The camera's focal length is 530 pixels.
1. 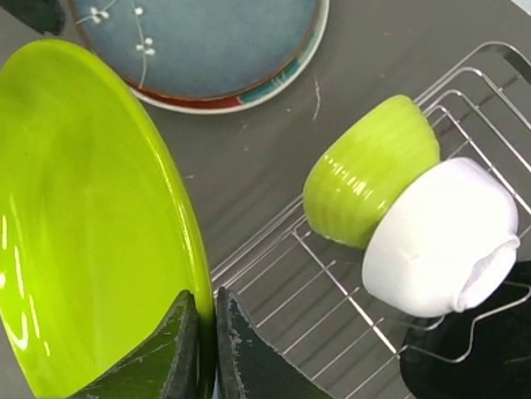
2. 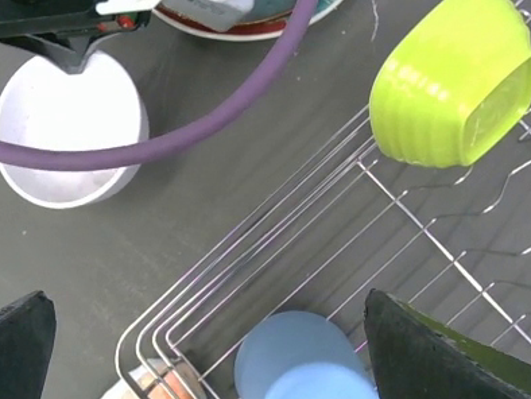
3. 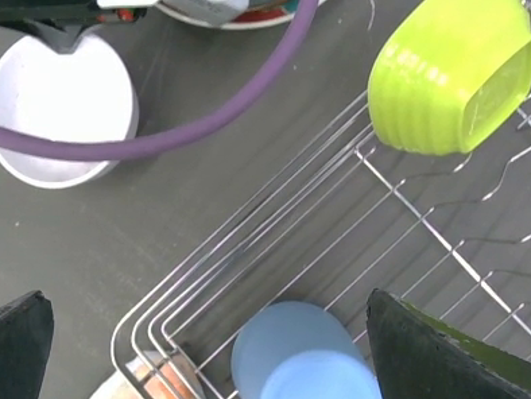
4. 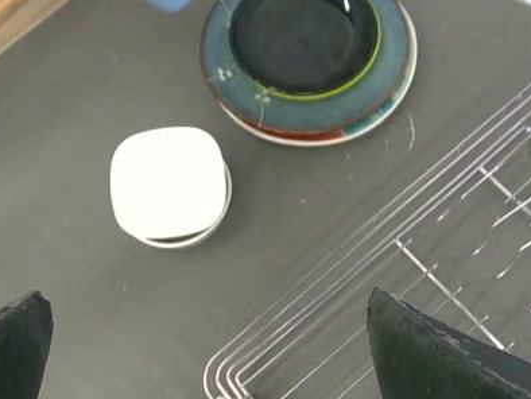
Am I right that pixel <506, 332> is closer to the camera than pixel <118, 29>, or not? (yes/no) Yes.
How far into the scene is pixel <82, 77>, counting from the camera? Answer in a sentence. Along the camera's viewing axis, pixel <82, 77> is 60.1 cm out.
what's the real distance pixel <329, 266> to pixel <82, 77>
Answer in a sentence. The straight-line distance between pixel <329, 266> and pixel <82, 77> is 35.1 cm.
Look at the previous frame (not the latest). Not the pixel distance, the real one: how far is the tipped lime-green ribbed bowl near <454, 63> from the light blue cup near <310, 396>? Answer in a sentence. The 3D distance between the tipped lime-green ribbed bowl near <454, 63> and the light blue cup near <310, 396> comes to 18.3 cm.
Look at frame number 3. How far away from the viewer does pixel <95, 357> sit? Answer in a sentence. From where the picture was taken, pixel <95, 357> is about 39.0 cm away.
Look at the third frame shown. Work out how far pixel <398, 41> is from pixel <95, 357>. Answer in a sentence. The straight-line distance between pixel <398, 41> and pixel <95, 357> is 30.4 cm.
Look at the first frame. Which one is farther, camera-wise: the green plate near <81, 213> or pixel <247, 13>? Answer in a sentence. Of the green plate near <81, 213> and pixel <247, 13>, the more remote from the camera is pixel <247, 13>.
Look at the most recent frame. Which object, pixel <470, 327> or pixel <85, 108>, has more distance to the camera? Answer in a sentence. Between pixel <470, 327> and pixel <85, 108>, the more distant from the lens is pixel <85, 108>.
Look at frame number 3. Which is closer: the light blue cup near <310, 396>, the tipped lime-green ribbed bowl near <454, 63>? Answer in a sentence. When the light blue cup near <310, 396> and the tipped lime-green ribbed bowl near <454, 63> are compared by distance to the camera, the closer is the light blue cup.
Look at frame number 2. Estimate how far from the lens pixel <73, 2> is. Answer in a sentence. Looking through the camera, pixel <73, 2> is about 25.6 cm away.
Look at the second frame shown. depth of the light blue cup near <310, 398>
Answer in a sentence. The depth of the light blue cup near <310, 398> is 24.9 cm.
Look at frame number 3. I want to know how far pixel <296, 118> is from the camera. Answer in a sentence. Looking through the camera, pixel <296, 118> is about 42.3 cm away.
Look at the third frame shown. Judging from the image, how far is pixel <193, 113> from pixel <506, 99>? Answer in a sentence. The real-world distance between pixel <193, 113> and pixel <506, 99> is approximately 22.1 cm.
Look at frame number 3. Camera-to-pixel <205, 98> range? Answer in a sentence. The distance between the camera and pixel <205, 98> comes out to 42.3 cm.
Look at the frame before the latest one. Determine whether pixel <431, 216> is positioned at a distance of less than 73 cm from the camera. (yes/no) Yes.
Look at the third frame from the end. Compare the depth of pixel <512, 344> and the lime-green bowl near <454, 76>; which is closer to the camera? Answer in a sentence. When pixel <512, 344> and the lime-green bowl near <454, 76> are compared by distance to the camera, the closer is the lime-green bowl near <454, 76>.
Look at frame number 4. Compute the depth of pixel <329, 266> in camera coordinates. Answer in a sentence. Pixel <329, 266> sits 51.3 cm from the camera.
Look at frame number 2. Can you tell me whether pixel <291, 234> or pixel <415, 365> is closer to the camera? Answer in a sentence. Measured from the camera, the closer of pixel <291, 234> and pixel <415, 365> is pixel <415, 365>.
